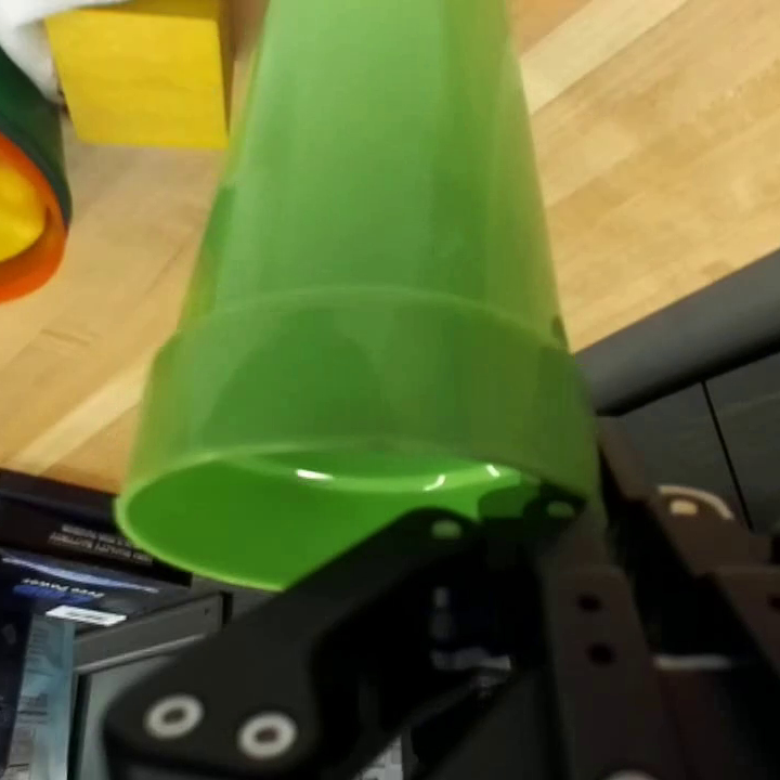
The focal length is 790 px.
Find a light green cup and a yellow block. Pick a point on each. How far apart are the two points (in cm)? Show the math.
Light green cup: at (366, 397), depth ≈ 11.2 cm
Yellow block: at (140, 52), depth ≈ 24.8 cm
Difference in the image plane ≈ 13.5 cm
Depth difference = 24.8 − 11.2 = 13.6 cm
Distance = √(difference in the image plane² + depth difference²) = √(13.5² + 13.6²) = 19.2 cm
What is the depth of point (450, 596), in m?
0.116
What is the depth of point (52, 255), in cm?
30.2
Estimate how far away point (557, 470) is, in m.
0.122
